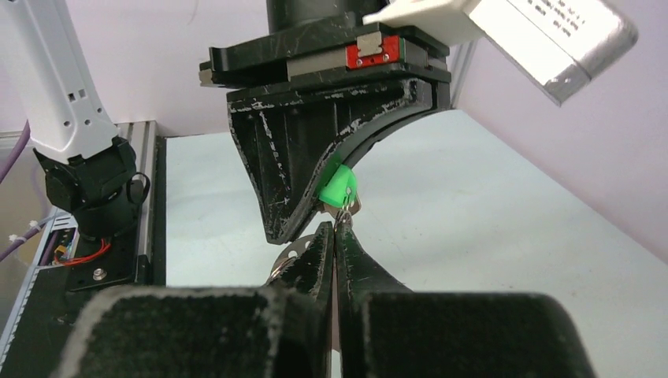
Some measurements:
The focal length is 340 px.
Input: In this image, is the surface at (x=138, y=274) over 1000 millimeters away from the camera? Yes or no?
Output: no
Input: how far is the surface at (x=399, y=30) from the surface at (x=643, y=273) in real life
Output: Approximately 598 millimeters.
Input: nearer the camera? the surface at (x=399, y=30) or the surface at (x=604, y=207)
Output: The surface at (x=399, y=30) is closer.
